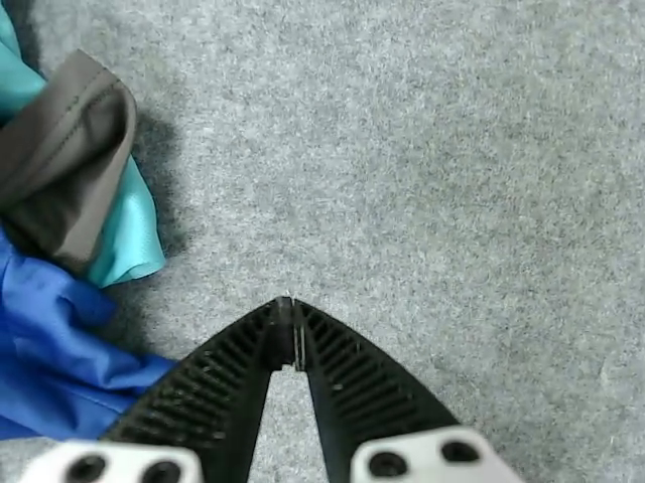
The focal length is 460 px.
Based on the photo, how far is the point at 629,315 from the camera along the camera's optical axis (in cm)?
21.5

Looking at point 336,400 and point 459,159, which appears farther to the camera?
point 459,159

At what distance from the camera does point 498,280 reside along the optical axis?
21.4cm

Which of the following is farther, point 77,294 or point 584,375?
point 584,375

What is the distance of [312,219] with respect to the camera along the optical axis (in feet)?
0.697

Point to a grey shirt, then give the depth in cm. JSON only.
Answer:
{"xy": [60, 160], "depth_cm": 18.2}

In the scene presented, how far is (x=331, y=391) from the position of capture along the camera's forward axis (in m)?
0.095

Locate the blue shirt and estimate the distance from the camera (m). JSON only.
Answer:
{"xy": [51, 352], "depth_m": 0.178}

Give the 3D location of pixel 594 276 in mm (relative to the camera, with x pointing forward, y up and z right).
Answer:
(214, -19, 132)

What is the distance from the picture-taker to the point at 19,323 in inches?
6.93

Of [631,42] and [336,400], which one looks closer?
[336,400]

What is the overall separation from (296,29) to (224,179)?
0.249 ft

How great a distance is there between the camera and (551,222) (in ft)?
0.700

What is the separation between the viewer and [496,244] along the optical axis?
214mm

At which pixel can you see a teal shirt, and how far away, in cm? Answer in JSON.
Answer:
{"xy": [131, 231], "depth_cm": 19.4}

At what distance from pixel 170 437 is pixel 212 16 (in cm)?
18.9

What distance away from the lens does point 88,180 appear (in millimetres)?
190

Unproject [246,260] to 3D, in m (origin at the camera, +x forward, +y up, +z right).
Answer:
(0.214, -0.011, -0.030)

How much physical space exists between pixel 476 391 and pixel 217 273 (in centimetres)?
13.4

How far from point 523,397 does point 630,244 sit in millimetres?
87
